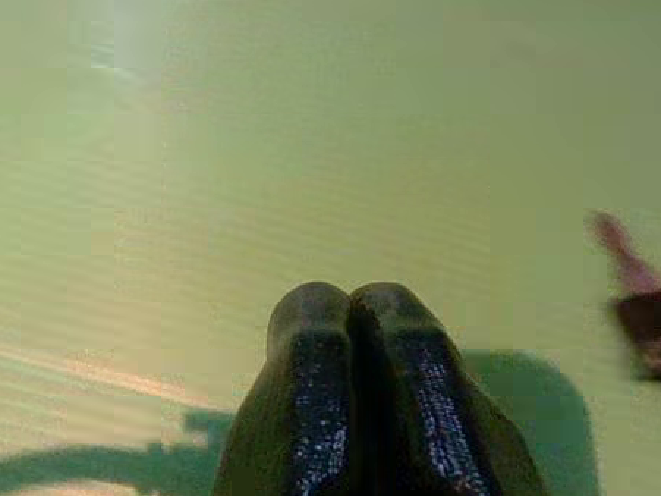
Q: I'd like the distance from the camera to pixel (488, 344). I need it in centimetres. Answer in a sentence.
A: Along the camera's viewing axis, pixel (488, 344) is 12 centimetres out.
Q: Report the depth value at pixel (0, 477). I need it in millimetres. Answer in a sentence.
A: In this image, the depth of pixel (0, 477) is roughly 98 millimetres.
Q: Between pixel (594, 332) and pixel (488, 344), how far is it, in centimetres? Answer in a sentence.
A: The distance separating pixel (488, 344) and pixel (594, 332) is roughly 2 centimetres.
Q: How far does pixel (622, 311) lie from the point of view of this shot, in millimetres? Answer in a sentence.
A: From the viewpoint of this photo, pixel (622, 311) is 129 millimetres away.
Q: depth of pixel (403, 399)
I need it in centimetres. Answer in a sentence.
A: The range from the camera to pixel (403, 399) is 7 centimetres.
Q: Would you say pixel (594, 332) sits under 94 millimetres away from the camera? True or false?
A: false
